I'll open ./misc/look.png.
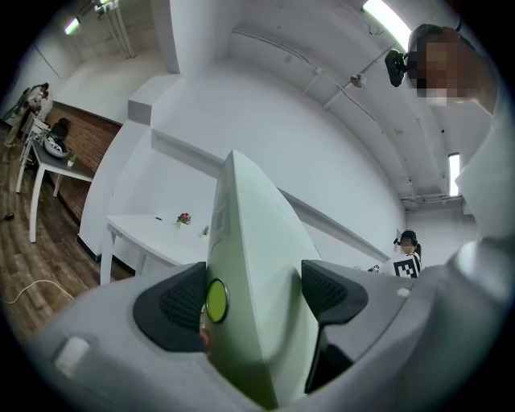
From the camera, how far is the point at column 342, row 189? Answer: Estimated at 147 cm.
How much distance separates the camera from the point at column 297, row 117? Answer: 137 cm from the camera.
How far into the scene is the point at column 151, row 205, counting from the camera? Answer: Estimated at 99 cm.
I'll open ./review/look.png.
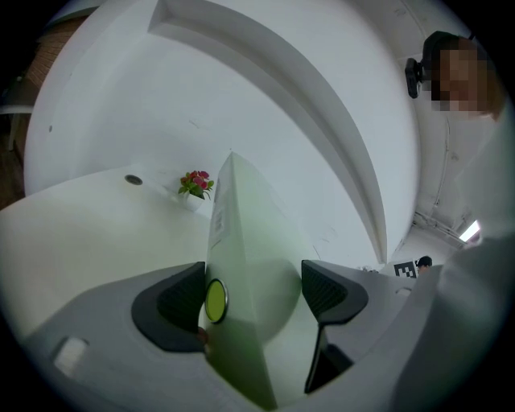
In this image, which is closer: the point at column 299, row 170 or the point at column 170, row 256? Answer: Pretty sure it's the point at column 170, row 256.
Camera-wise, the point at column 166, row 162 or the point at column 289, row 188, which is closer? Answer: The point at column 166, row 162 is closer.
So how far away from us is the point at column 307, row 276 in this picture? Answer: Maybe 7 cm.
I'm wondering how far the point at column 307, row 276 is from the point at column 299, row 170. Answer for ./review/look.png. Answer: About 60 cm.
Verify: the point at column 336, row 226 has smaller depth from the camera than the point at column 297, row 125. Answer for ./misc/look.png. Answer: No
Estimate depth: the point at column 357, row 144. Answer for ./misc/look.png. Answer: The camera is 171 cm from the point at column 357, row 144.
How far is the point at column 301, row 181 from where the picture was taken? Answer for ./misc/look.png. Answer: About 127 cm.
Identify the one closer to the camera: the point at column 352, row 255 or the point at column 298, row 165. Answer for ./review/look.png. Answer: The point at column 298, row 165 is in front.
